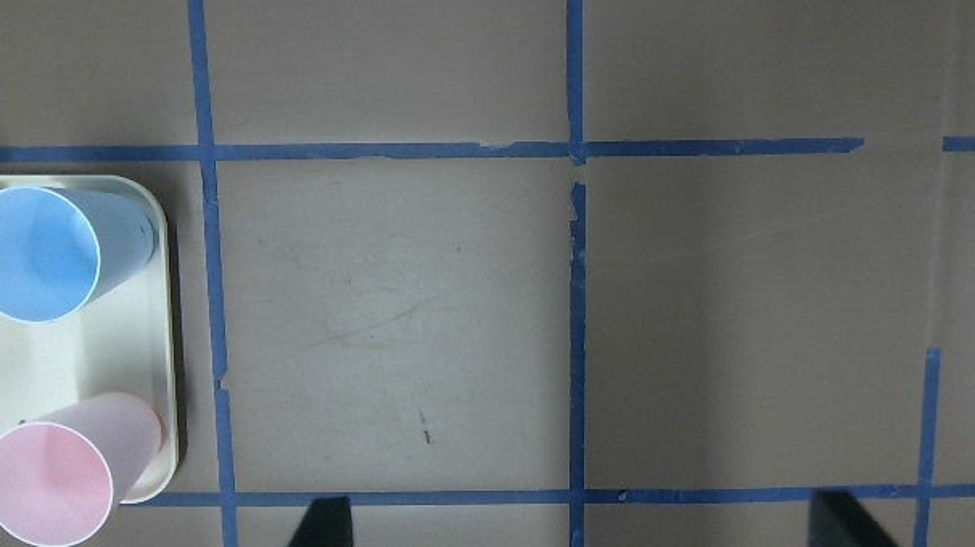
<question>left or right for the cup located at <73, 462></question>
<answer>left</answer>
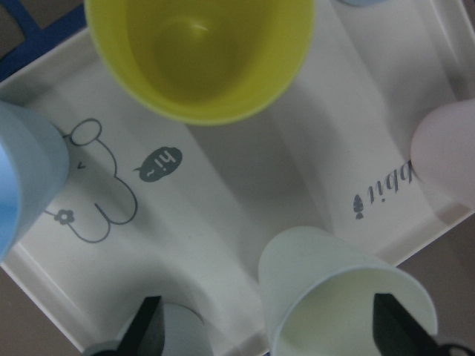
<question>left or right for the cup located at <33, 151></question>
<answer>left</answer>
